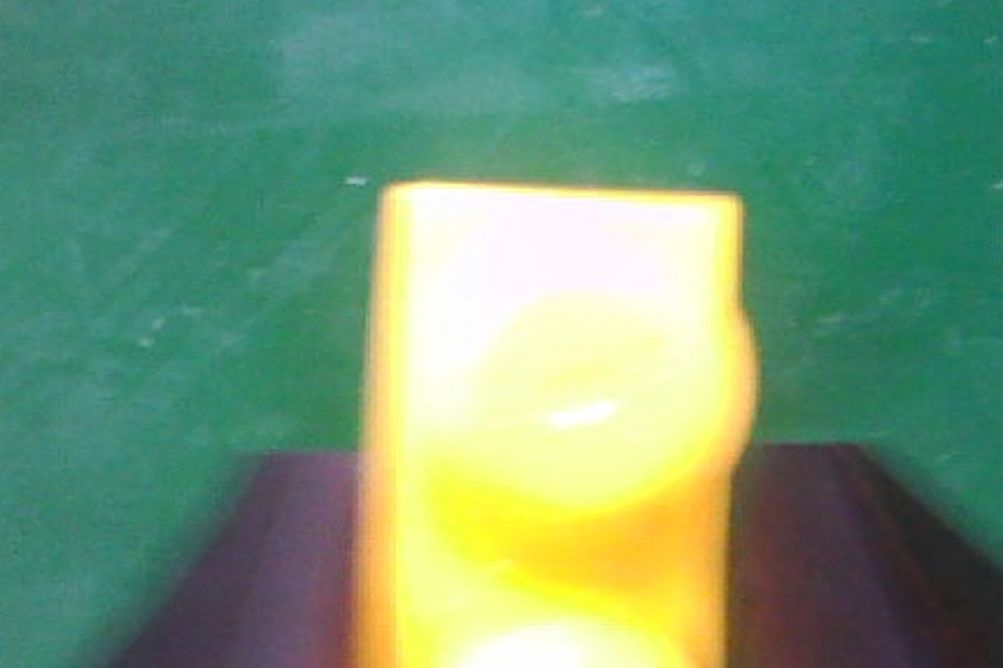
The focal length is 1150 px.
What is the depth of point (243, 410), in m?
0.145
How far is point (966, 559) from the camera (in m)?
0.092
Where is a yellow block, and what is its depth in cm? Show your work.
Position in the image: (564, 373)
Edge pixels: (364, 501), (726, 513)
Size in pixels = √((726 - 364)² + (513 - 501)²) = 362 px
Physical size ≈ 3.3 cm
Distance from the camera = focal length · physical size / size in pixels = 1150 · 3.3 / 362 = 10.5 cm
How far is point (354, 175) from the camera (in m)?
0.151
